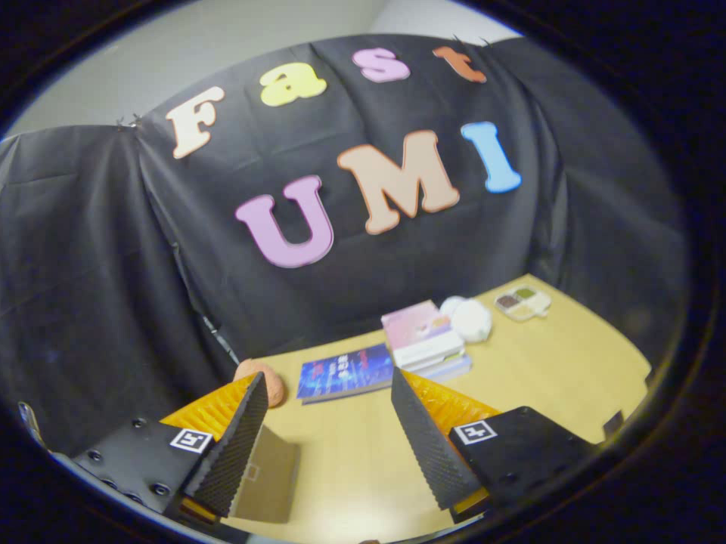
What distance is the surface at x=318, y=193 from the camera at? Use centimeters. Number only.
73.1

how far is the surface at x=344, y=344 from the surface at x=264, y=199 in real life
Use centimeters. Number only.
61.3

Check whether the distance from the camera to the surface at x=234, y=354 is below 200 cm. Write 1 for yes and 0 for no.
1

